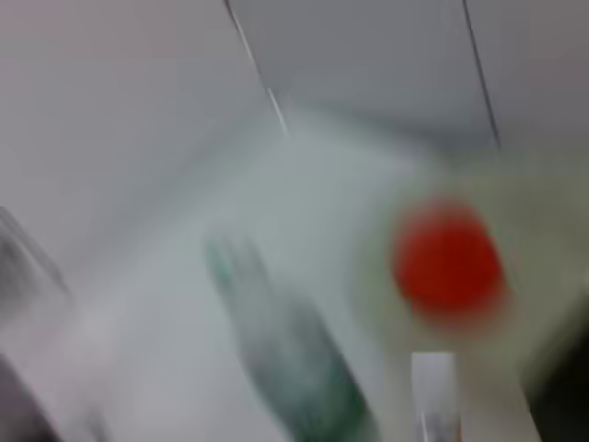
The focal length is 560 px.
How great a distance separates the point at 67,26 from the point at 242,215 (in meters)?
0.35

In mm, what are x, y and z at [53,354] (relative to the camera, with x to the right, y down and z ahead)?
(-255, 136, 581)

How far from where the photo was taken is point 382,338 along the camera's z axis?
425mm

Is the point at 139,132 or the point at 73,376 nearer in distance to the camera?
the point at 73,376

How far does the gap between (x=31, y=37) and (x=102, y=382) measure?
435mm

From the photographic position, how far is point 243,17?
0.82 meters

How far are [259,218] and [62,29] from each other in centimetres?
37.0

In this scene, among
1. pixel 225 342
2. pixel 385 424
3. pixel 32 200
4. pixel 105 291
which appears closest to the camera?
pixel 385 424

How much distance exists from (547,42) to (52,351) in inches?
21.84

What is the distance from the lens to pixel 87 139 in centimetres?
77.0

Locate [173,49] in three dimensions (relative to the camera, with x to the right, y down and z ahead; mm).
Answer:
(-181, -246, 798)

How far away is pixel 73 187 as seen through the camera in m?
0.78

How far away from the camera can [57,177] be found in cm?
76.2

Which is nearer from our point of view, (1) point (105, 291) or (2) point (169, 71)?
(1) point (105, 291)

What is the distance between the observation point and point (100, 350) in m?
0.55

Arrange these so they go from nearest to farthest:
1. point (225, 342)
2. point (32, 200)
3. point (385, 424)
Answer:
point (385, 424) < point (225, 342) < point (32, 200)

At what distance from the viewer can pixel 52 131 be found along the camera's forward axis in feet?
2.43

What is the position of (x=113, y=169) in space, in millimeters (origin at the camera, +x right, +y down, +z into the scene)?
(-265, -74, 795)

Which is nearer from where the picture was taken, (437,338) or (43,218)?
(437,338)

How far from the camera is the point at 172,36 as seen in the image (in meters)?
0.79

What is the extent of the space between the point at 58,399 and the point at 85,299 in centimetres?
11.7

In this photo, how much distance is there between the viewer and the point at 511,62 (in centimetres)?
49.9

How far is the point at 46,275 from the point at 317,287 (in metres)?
0.38
